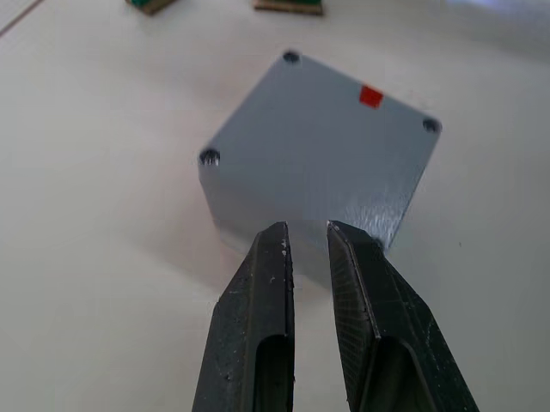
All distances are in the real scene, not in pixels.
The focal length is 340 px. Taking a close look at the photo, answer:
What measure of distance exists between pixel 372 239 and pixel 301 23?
0.21 m

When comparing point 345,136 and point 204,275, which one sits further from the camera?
point 204,275

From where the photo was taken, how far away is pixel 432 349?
0.188ft

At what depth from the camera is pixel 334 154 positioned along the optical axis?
0.13 meters

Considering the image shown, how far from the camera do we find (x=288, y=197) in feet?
0.39

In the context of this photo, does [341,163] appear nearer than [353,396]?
No

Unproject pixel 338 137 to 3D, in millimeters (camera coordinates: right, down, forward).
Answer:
(24, -26, 130)

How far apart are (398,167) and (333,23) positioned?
16.5cm

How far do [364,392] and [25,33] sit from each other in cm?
28.5

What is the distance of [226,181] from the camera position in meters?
0.12

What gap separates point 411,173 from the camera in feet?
0.41

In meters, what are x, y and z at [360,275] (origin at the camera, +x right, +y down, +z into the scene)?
(0.017, 0.014, 0.069)

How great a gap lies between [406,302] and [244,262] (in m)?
0.04

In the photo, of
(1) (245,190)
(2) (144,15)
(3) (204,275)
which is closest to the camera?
(1) (245,190)

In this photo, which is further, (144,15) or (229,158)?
(144,15)

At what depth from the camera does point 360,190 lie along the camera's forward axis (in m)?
0.12

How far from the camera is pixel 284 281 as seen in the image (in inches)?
2.67

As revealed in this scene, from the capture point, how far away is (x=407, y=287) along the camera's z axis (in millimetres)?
67

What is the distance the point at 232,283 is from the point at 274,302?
0.01 metres

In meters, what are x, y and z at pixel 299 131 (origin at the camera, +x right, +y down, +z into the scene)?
(0.009, -0.028, 0.130)

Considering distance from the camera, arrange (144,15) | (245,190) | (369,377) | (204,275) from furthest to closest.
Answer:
(144,15) > (204,275) > (245,190) > (369,377)

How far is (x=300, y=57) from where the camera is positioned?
5.75 inches

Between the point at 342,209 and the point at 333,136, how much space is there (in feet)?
0.10
